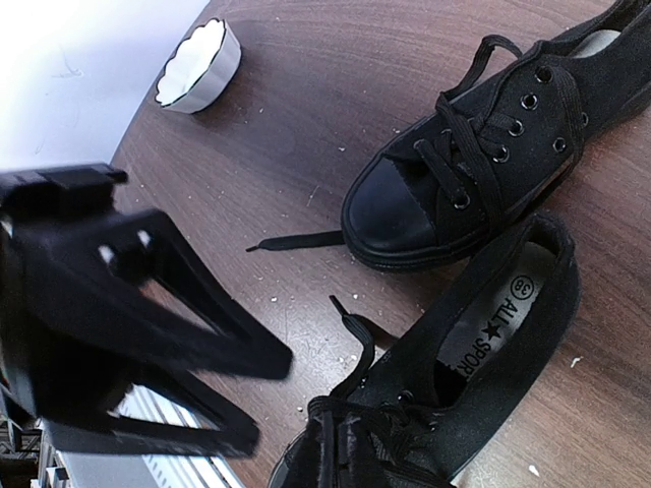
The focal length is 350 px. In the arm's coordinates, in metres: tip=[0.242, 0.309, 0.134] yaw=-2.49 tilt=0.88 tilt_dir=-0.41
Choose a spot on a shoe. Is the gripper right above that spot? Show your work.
Shoe: at (473, 167)
Where the gripper would land: (405, 399)
Offset right in the picture ≈ 0.043 m
Offset up in the picture ≈ 0.107 m
Picture right, in the arm's axes = (cos(yaw), sin(yaw)) = (cos(-2.49), sin(-2.49)) = (-0.795, -0.606)
Picture up, in the arm's axes = (-sin(yaw), cos(yaw)) = (0.606, -0.795)
Move = offset right × picture right + offset up × picture up = 0.043 × (-0.795, -0.606) + 0.107 × (0.606, -0.795) = (0.031, -0.111) m
New position = tip + move = (0.242, 0.309) + (0.031, -0.111) = (0.273, 0.198) m
Distance to move = √(0.031² + (-0.111)²) = 0.115 m
Lined up (within 0.02 m)? 0.115 ≥ 0.02, so no
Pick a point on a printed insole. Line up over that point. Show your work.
Printed insole: at (493, 317)
Where the gripper would land: (405, 399)
Offset right in the picture ≈ 0.038 m
Offset up in the picture ≈ 0.035 m
Picture right, in the arm's axes = (cos(yaw), sin(yaw)) = (cos(-2.49), sin(-2.49)) = (-0.795, -0.606)
Picture up, in the arm's axes = (-sin(yaw), cos(yaw)) = (0.606, -0.795)
Move = offset right × picture right + offset up × picture up = 0.038 × (-0.795, -0.606) + 0.035 × (0.606, -0.795) = (-0.009, -0.051) m
New position = tip + move = (0.242, 0.309) + (-0.009, -0.051) = (0.233, 0.258) m
Distance to move = √((-0.009)² + (-0.051)²) = 0.052 m
Lined up before moving (within 0.02 m)? 0.052 ≥ 0.02, so no
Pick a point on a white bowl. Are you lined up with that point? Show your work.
White bowl: at (201, 80)
Where the gripper would land: (405, 399)
Offset right in the picture ≈ -0.211 m
Offset up in the picture ≈ 0.312 m
Picture right, in the arm's axes = (cos(yaw), sin(yaw)) = (cos(-2.49), sin(-2.49)) = (-0.795, -0.606)
Picture up, in the arm's axes = (-sin(yaw), cos(yaw)) = (0.606, -0.795)
Move = offset right × picture right + offset up × picture up = -0.211 × (-0.795, -0.606) + 0.312 × (0.606, -0.795) = (0.357, -0.120) m
New position = tip + move = (0.242, 0.309) + (0.357, -0.120) = (0.599, 0.189) m
Distance to move = √(0.357² + (-0.120)²) = 0.377 m
Lined up (within 0.02 m)? 0.377 ≥ 0.02, so no
